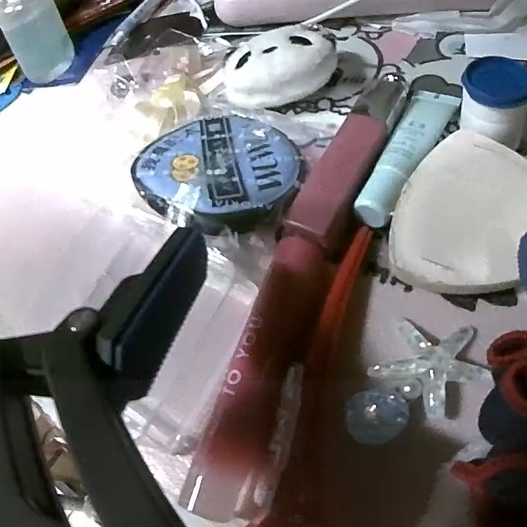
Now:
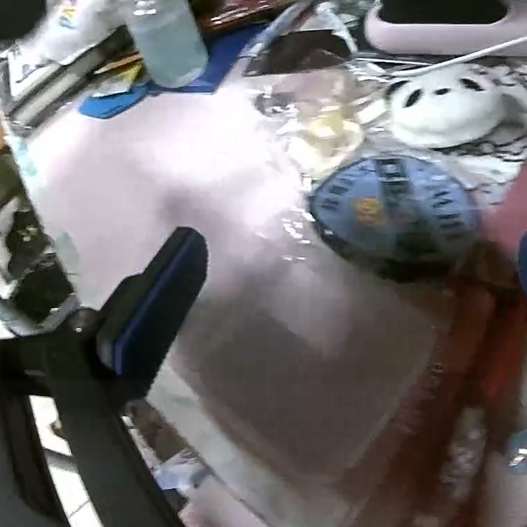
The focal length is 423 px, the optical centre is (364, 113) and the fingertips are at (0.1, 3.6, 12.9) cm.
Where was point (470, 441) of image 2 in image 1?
[288, 401]
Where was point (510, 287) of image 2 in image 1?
[332, 234]
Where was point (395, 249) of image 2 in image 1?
[206, 200]
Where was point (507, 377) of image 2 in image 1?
[336, 332]
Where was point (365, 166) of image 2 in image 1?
[191, 127]
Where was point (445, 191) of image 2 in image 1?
[266, 144]
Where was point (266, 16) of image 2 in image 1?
[130, 6]
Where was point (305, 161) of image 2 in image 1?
[141, 131]
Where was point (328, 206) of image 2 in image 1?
[148, 165]
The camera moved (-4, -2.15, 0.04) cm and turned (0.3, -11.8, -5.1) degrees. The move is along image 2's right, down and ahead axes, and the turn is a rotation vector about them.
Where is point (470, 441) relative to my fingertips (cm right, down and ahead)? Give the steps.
Same point in image 1: (288, 401)
Lens distortion: too large to triangulate
Depth ~ 9.7 cm
Right of the camera ~ 3.2 cm
Down from the camera ~ 10.0 cm
From the fingertips = (right, down, depth) - fingertips = (3.2, 10.0, 9.7) - (0.1, 3.6, 12.9) = (3.1, 6.4, -3.2) cm
Between the fingers? no
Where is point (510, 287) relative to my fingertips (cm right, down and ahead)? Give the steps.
Same point in image 1: (332, 234)
Lens distortion: too large to triangulate
Depth ~ 13.9 cm
Right of the camera ~ 5.3 cm
Down from the camera ~ 6.4 cm
From the fingertips = (right, down, depth) - fingertips = (5.3, 6.4, 13.9) - (0.1, 3.6, 12.9) = (5.2, 2.8, 1.0) cm
Between the fingers? no
